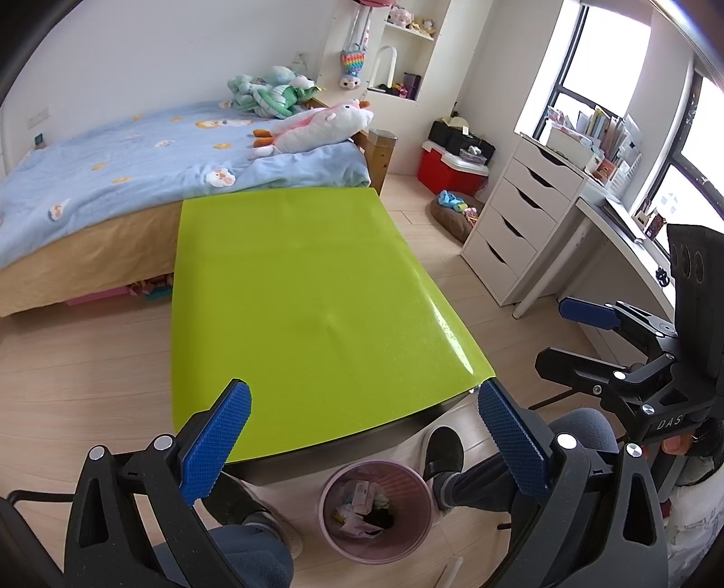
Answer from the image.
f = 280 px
**Question:** Determine whether the green table at pixel [294, 289] or point [463, 227] is closer to the camera.
**Answer:** green table at pixel [294, 289]

**Question:** How far off is the red box at pixel [448, 169] from whoever took this picture (centimeters)? No need to be exact. Digits only.
**Answer:** 157

**Question:** Quick one: depth of the pet bed at pixel [456, 217] (centimeters)? No need to be exact. Digits only.
**Answer:** 141

**Question:** the depth at the pink trash bin at pixel [376, 516] (centimeters)? No need to be exact. Digits only.
**Answer:** 50

**Question:** Give the depth of point [479, 436] relative to the camera. (Unit: centimeters) No need to be exact. Digits only.
**Answer:** 73

**Question:** Say the depth of point [176, 354]. (Unit: centimeters) No need to be exact. Digits only.
**Answer:** 32

**Question:** what is distance of point [587, 297] to the camera
(Unit: centimeters) No need to be exact. Digits only.
**Answer:** 118

